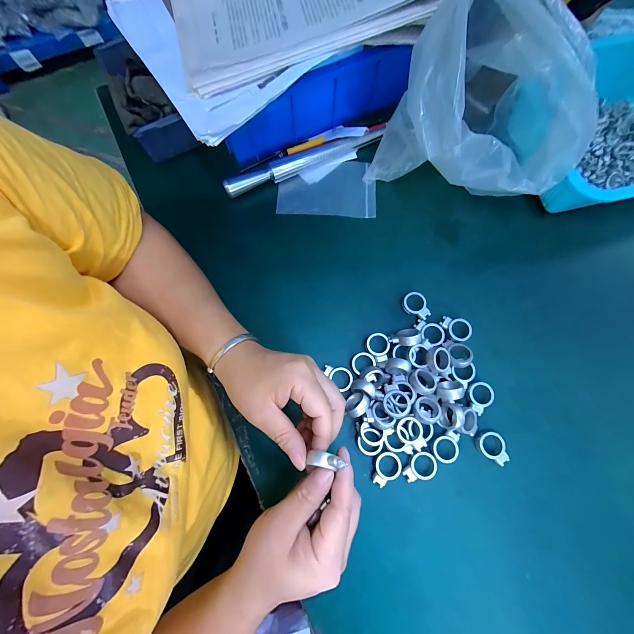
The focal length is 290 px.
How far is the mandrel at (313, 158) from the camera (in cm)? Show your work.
Endpoints: (224, 190), (384, 122)
Real size: about 22.4 cm
Size in pixels = sqrt((384 - 224)^2 + (190 - 122)^2) = 174 px
Distance = focal length * real size / size in pixels = 290 * 22.4 / 174 = 37.3 cm
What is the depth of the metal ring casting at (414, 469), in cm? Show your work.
Endpoints: (403, 471), (436, 471)
Real size: about 3.3 cm
Size in pixels = 436 - 403 = 33 px
Distance = focal length * real size / size in pixels = 290 * 3.3 / 33 = 29.0 cm
